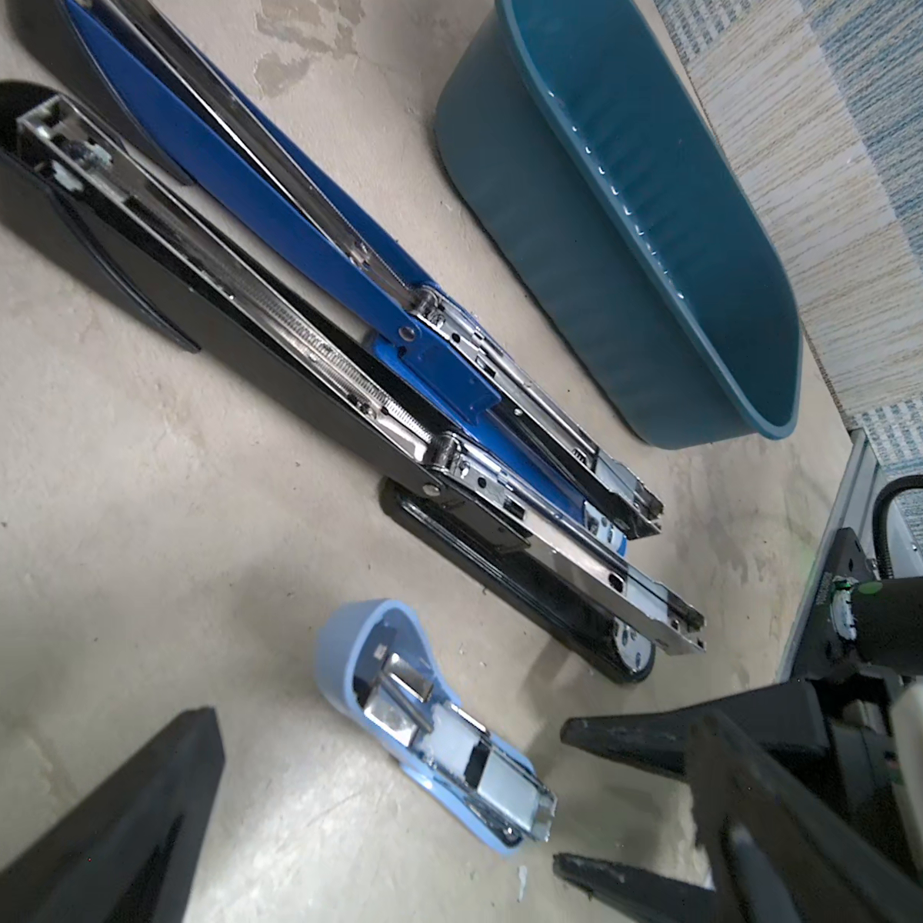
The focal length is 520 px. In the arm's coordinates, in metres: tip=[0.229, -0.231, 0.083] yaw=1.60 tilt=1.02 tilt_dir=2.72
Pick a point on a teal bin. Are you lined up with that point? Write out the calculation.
Teal bin: pixel (579, 151)
Going straight down, the gripper lands at: (299, 725)
Offset right in the image ~ 0.063 m
Offset up in the image ~ 0.187 m
Image right, in the arm's axes = (cos(yaw), sin(yaw)) = (cos(1.60), sin(1.60)) = (-0.029, 1.000)
Image up, in the arm's axes = (-sin(yaw), cos(yaw)) = (-1.000, -0.029)
Move = offset right * image right + offset up * image up = 0.063 * (-0.029, 1.000) + 0.187 * (-1.000, -0.029) = (-0.189, 0.058) m
Target = tip + move = (0.229, -0.231) + (-0.189, 0.058) = (0.040, -0.173) m
Distance to move = sqrt((-0.189)**2 + 0.058**2) = 0.198 m
Lined up (within 0.02 m)? 0.198 >= 0.02, so no
